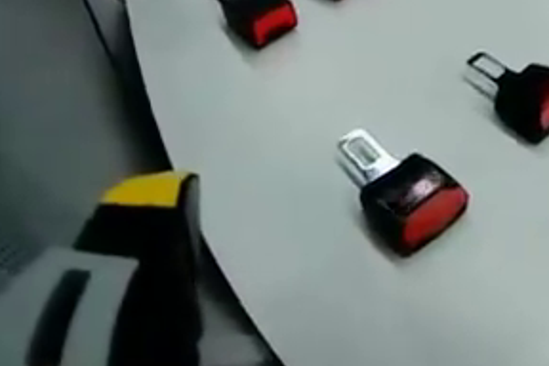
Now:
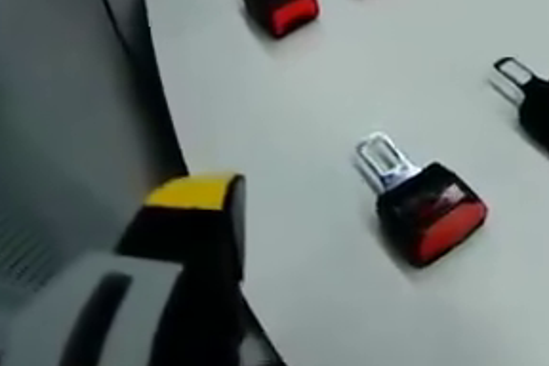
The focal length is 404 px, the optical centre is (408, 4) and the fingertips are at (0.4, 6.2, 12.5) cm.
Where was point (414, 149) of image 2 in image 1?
[393, 144]
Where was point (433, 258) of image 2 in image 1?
[418, 246]
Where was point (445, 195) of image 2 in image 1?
[426, 184]
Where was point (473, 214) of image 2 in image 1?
[455, 201]
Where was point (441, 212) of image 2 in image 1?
[423, 201]
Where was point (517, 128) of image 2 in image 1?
[493, 119]
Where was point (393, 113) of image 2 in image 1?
[372, 112]
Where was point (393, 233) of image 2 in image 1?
[378, 224]
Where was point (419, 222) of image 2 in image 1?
[401, 211]
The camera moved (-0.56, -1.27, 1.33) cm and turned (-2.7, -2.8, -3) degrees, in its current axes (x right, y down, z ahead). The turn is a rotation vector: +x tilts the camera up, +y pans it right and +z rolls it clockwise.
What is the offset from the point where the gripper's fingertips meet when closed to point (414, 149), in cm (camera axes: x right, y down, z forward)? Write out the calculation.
Match in image 1: (393, 144)
Lens distortion: small
Corrected for the turn = (393, 144) rotated by (2.7, 2.8, 3) degrees = (406, 122)
Shift in y = 122 − 149 = -27 px
Pixels from centre = 122 − 4 = 118 px
Depth = (focal length × move down − pixels from centre × move ahead) / shift = (404 × (-1.27) − 118 × 1.33) / (-27) = (-513.08 − 156.94) / (-27) = -670.02 / (-27) = 24.8 cm
Right of the camera ≈ 0.4 cm
Down from the camera ≈ 9.4 cm
Offset = (right, down, depth) − fingertips = (0.4, 9.4, 24.8) − (0.4, 6.2, 12.5) = (0.0, 3.2, 12.3) cm
Between the fingers? no
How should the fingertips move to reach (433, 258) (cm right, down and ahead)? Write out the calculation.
Match in image 1: (418, 246)
Lens distortion: too large to triangulate
Depth ≈ 18.9 cm
Right of the camera ≈ 1.4 cm
Down from the camera ≈ 13.9 cm
Offset = (right, down, depth) − fingertips = (1.4, 13.9, 18.9) − (0.4, 6.2, 12.5) = (1.0, 7.7, 6.4) cm
Between the fingers? no
